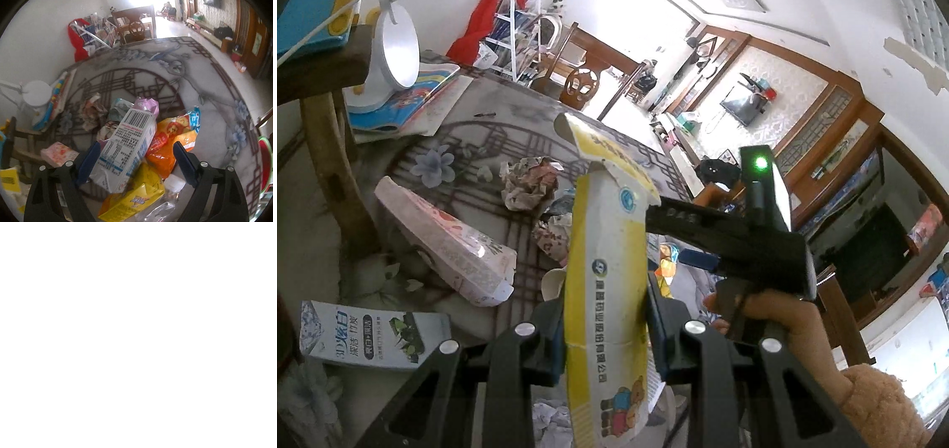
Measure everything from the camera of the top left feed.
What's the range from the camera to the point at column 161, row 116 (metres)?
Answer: approximately 0.247m
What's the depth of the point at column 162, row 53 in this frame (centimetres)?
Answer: approximately 37.1cm
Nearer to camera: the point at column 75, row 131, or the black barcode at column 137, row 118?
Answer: the black barcode at column 137, row 118
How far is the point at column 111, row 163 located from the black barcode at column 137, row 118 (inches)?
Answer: approximately 2.6in
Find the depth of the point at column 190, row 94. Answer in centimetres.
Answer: approximately 25.6cm
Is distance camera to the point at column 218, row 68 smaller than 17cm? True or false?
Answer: false
